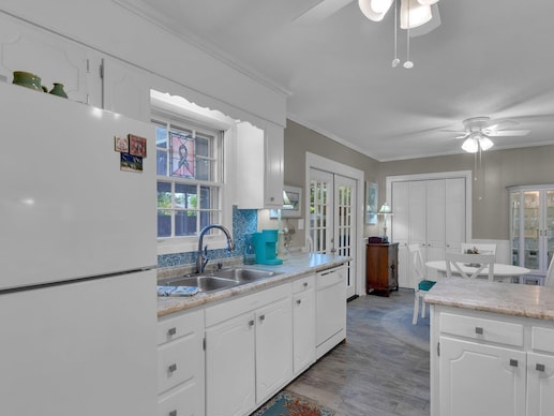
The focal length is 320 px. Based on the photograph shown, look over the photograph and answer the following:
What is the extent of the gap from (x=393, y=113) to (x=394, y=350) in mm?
2512

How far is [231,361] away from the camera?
74.5 inches

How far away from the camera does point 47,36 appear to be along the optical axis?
139cm

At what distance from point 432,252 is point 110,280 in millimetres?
5725

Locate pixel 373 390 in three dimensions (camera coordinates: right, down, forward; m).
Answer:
(0.74, 1.40, 2.43)

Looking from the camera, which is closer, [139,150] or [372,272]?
[139,150]

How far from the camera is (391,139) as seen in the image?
4762 mm

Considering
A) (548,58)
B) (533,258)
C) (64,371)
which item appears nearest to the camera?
(64,371)

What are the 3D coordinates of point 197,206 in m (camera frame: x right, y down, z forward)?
(-0.66, -0.01, 2.62)

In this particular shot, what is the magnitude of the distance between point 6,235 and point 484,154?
20.1ft

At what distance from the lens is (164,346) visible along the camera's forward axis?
1.49 meters

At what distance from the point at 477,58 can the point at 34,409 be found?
3.07m

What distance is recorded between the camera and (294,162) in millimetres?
3710

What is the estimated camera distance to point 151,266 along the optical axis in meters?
1.20

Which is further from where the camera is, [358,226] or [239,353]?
[358,226]

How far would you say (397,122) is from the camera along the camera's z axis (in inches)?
155

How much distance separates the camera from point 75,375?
0.94 metres

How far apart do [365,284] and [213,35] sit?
14.8 ft

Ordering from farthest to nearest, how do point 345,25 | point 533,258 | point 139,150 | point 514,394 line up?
point 533,258, point 345,25, point 514,394, point 139,150

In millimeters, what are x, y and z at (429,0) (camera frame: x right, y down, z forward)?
(636, -867, 1346)

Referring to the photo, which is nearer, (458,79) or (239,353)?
(239,353)

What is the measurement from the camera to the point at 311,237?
13.6 feet

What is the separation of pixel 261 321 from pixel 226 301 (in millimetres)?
398
